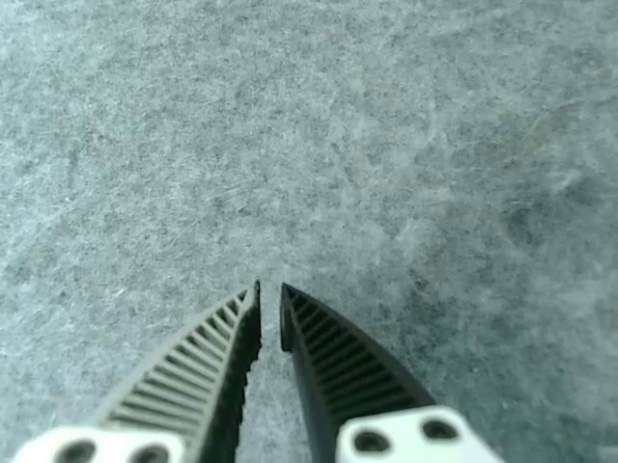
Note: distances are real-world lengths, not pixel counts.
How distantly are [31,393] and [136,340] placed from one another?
1.83 inches

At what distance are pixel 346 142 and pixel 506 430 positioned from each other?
0.12 metres

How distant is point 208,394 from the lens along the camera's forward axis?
0.287 feet

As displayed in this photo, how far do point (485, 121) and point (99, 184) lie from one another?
163 mm

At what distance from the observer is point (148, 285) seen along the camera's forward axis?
17.5cm

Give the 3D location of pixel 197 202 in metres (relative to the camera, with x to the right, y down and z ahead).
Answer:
(-0.046, -0.014, 0.181)

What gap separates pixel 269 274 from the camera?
0.17m

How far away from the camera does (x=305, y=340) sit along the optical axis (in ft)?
0.36

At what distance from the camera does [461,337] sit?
158mm

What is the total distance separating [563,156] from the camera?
0.17 metres

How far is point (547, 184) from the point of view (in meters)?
0.17

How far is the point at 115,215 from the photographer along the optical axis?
7.23 inches

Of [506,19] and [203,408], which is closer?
[203,408]

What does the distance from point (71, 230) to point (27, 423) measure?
0.08 metres

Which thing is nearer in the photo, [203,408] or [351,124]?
[203,408]

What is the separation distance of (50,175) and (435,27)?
0.18 meters

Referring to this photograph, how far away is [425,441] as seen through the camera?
2.84 inches

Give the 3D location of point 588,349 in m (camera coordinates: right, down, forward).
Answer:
(0.098, 0.040, 0.153)

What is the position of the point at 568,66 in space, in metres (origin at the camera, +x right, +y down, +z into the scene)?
(0.106, -0.069, 0.178)

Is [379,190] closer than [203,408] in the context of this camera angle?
No

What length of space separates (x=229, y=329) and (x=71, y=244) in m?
0.11
